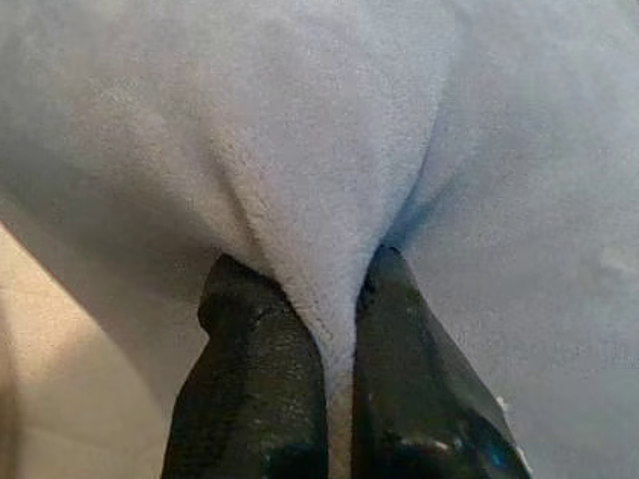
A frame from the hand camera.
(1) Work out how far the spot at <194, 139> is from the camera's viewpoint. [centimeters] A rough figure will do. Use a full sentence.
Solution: In this image, the depth of the spot at <194, 139> is roughly 8 centimeters.
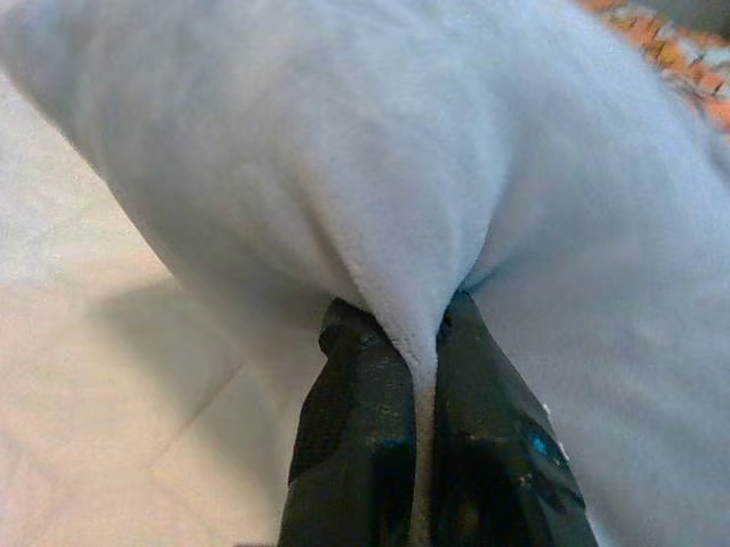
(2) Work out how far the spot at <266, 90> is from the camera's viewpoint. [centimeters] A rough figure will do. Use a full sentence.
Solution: In this image, the depth of the spot at <266, 90> is roughly 9 centimeters.
